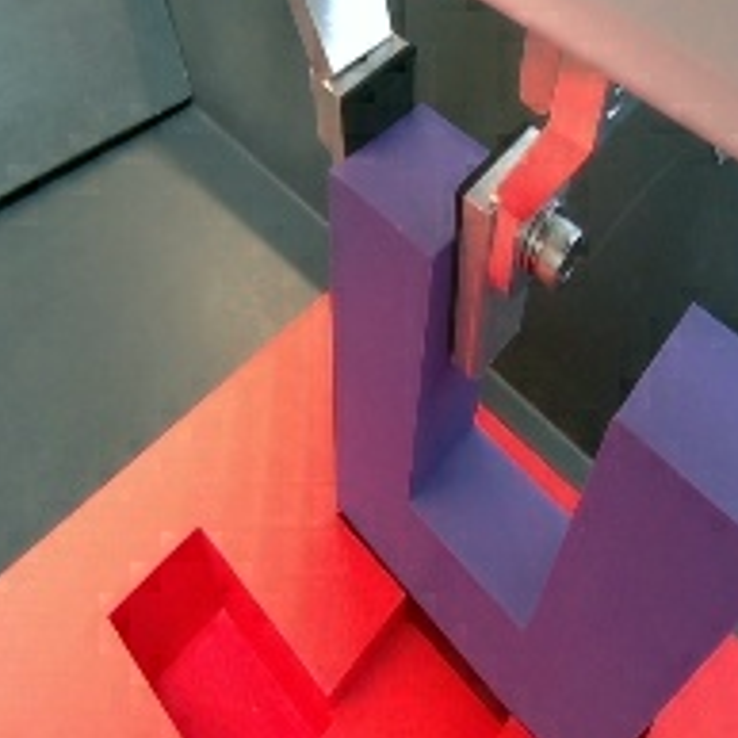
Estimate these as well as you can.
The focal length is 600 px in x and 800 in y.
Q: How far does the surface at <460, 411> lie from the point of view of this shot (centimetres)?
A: 17.0cm
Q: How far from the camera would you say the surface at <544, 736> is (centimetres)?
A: 15.8cm
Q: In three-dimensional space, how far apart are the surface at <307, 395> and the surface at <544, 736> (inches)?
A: 4.7in
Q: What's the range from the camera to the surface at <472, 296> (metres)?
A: 0.129m
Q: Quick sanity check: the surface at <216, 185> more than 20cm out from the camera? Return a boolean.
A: True
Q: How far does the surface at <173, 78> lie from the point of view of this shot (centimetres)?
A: 42.2cm
